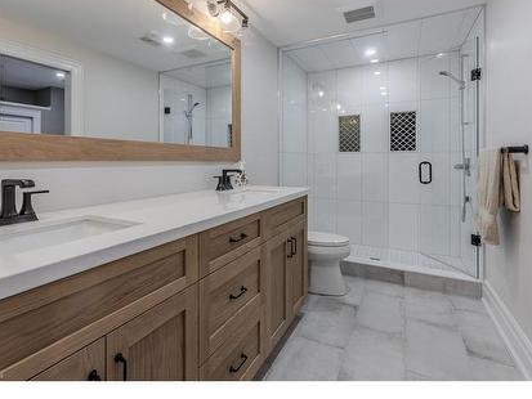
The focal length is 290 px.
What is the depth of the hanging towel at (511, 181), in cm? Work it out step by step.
Endpoints: (510, 153), (511, 211)
Real size ~ 32.0 cm
Apparent size = sqrt((511 - 510)**2 + (211 - 153)**2) = 58 px
Depth = focal length * real size / apparent size = 290 * 32.0 / 58 = 160.0 cm
